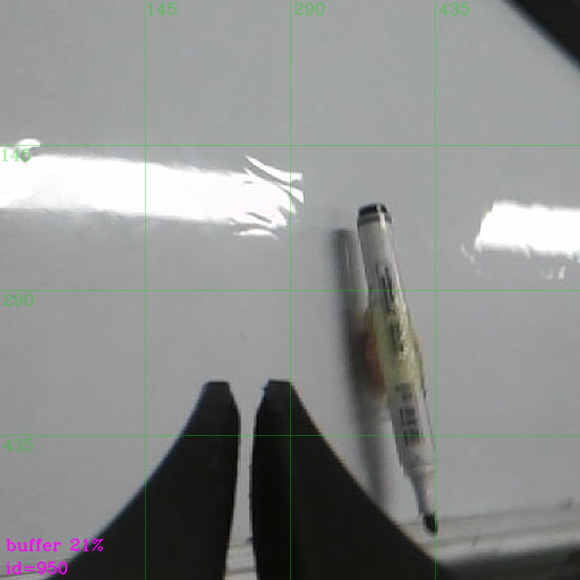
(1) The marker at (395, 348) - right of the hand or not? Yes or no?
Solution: Yes
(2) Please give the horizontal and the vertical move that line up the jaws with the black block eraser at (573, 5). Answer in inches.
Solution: 8.3 in right, 1.9 in up
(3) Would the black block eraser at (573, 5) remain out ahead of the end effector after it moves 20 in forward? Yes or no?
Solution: No
